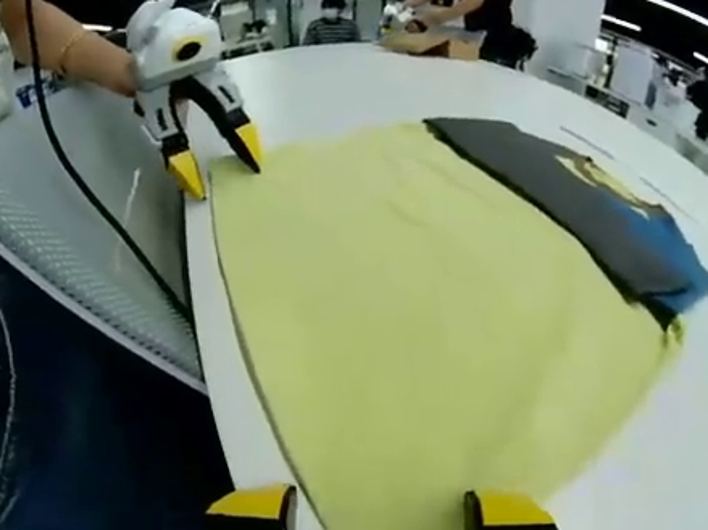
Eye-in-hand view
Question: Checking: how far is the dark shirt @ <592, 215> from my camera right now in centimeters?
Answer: 24.6 centimetres

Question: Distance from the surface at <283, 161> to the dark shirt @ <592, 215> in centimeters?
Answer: 28.3 centimetres

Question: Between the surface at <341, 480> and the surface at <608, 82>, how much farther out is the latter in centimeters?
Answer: 158.0 centimetres

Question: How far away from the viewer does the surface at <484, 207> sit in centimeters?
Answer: 24.8 centimetres

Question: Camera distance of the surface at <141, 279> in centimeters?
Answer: 16.2 centimetres

